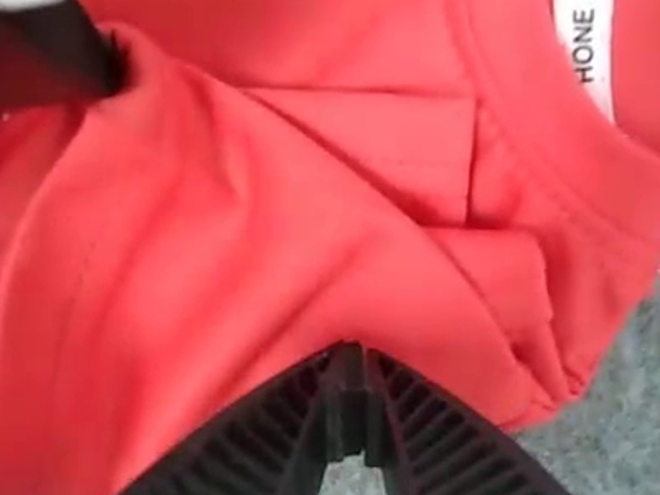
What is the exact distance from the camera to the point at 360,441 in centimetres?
12.0

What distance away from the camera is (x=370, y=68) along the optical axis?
137mm

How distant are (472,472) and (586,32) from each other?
78 mm

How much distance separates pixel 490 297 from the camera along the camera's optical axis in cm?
12.4

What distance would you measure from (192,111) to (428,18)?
46 millimetres

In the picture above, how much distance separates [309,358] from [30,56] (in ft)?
0.202

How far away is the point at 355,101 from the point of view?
12.8cm

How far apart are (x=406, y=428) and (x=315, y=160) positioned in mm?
46

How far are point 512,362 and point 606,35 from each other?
59 mm

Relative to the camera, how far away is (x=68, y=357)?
0.118m

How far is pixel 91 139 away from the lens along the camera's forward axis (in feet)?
0.364

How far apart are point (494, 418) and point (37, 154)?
9.1 centimetres

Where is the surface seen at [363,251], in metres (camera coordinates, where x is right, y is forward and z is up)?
(0.006, 0.124, -0.001)

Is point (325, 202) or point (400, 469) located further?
point (325, 202)

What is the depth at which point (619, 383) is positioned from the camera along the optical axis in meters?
0.152

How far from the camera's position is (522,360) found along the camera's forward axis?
0.129m

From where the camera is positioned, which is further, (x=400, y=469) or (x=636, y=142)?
(x=636, y=142)

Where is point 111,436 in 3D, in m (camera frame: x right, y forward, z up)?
(-0.035, 0.125, -0.030)

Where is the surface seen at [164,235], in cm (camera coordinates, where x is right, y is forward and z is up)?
(-2.6, 12.2, 0.2)

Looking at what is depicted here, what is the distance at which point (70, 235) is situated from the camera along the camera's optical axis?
0.114 meters
